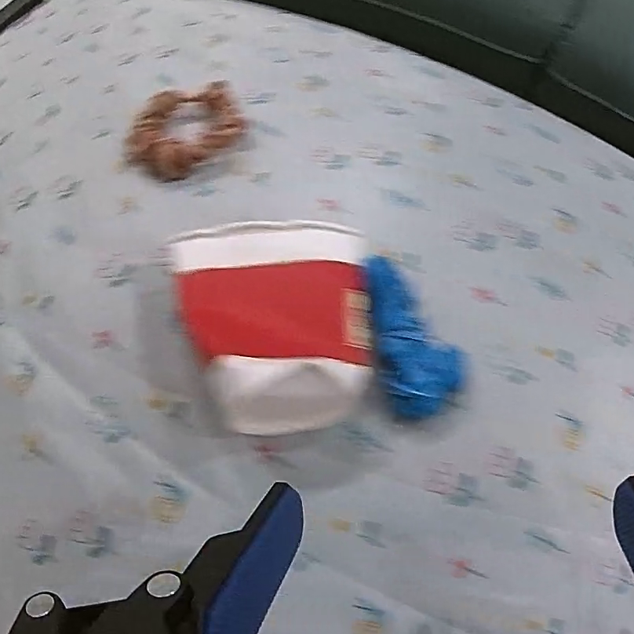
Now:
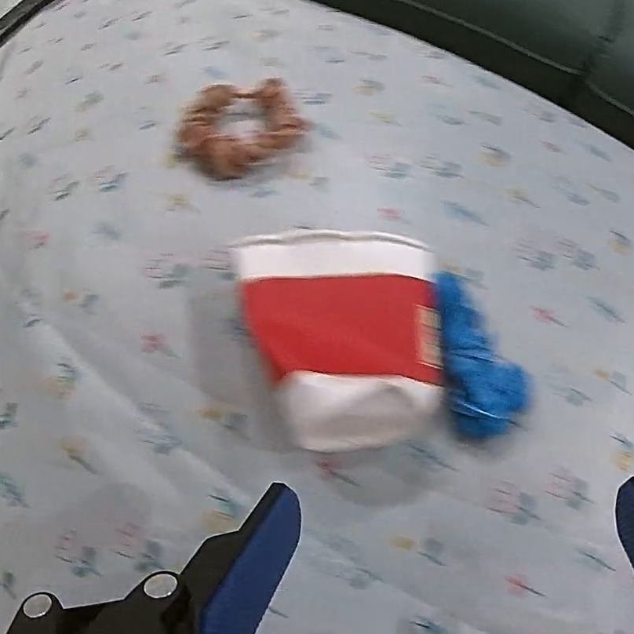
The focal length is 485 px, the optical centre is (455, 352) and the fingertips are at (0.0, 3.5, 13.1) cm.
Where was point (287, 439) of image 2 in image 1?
[220, 423]
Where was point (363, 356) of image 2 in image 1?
[289, 340]
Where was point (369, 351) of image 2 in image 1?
[295, 334]
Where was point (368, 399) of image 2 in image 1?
[287, 379]
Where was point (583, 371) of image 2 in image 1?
[524, 349]
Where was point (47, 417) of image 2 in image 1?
[9, 414]
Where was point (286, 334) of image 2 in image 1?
[216, 322]
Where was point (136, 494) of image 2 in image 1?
[89, 483]
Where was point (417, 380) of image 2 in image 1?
[344, 361]
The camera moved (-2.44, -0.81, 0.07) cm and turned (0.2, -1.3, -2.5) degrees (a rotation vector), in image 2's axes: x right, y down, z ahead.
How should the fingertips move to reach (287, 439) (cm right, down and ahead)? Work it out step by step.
Match in image 1: (220, 423)
Lens distortion: too large to triangulate
Depth by eye ~ 18.7 cm
Right of the camera ~ -6.8 cm
Down from the camera ~ 3.5 cm
From the fingertips = (right, down, depth) - fingertips = (-6.8, 3.5, 18.7) - (0.0, 3.5, 13.1) = (-6.8, 0.0, 5.6) cm
Would the fingertips close on that exact spot? no
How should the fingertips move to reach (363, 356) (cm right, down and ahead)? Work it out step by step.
Match in image 1: (289, 340)
Lens distortion: too large to triangulate
Depth by eye ~ 17.7 cm
Right of the camera = (x - centre x) * depth / focal length = (363 - 455) * 17.7 / 485 = -3.4 cm
Down from the camera = (y - centre y) * depth / focal length = (356 - 352) * 17.7 / 485 = 0.1 cm
From the fingertips = (right, down, depth) - fingertips = (-3.4, 0.1, 17.7) - (0.0, 3.5, 13.1) = (-3.4, -3.4, 4.6) cm
Would the fingertips close on that exact spot? no
